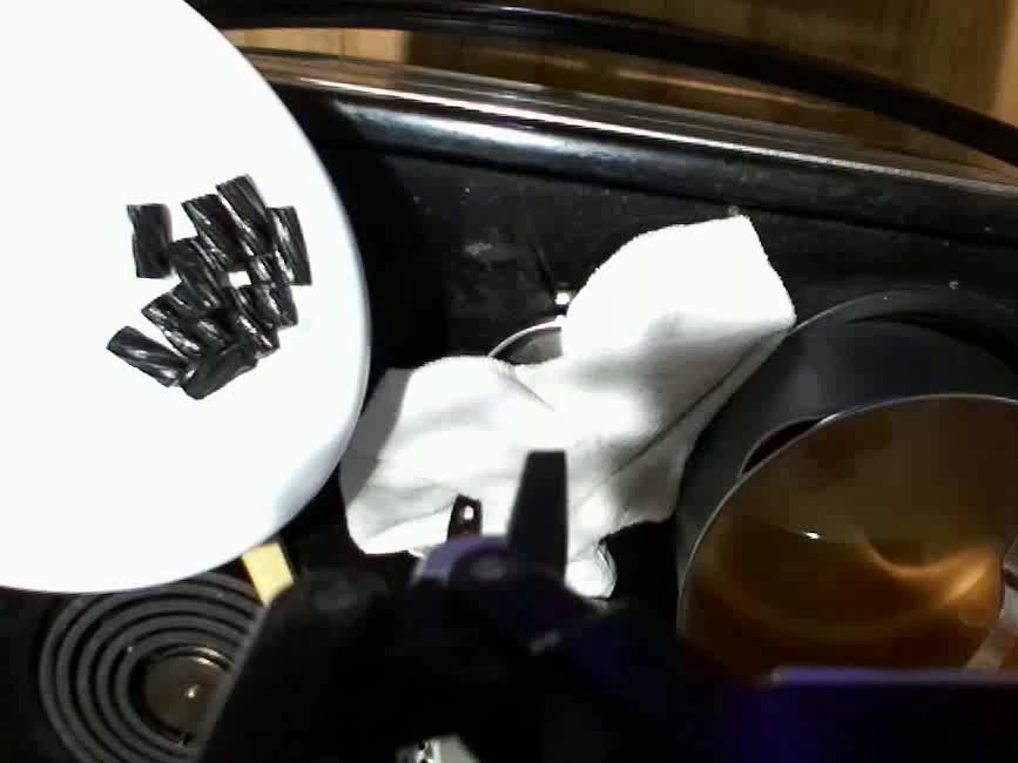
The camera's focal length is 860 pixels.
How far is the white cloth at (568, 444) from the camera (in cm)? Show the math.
Actual size ≈ 27.4 cm
Endpoints: (370, 552), (792, 323)
Apparent size = √((792 − 370)² + (552 − 323)²) = 480 px
Depth = focal length × actual size / apparent size = 860 × 27.4 / 480 = 49.1 cm
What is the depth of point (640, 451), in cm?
44.8
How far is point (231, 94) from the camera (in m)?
0.336
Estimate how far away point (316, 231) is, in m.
0.343
